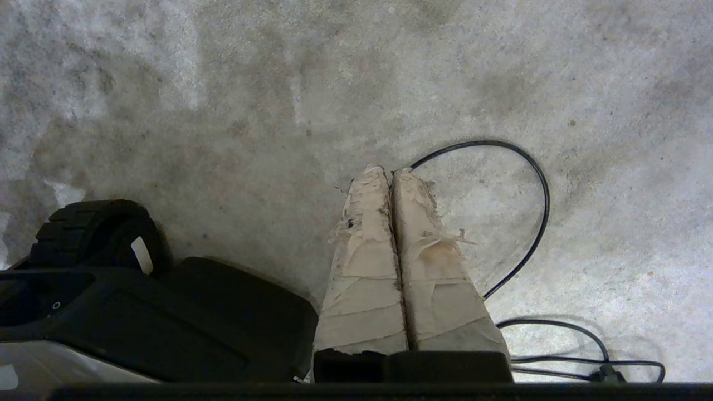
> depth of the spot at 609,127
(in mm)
400 mm or so.
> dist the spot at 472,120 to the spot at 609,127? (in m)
The distance is about 0.156 m.
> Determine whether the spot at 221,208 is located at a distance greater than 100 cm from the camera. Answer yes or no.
no
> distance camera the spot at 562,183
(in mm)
About 432 mm.
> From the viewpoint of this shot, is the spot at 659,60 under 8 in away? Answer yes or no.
no
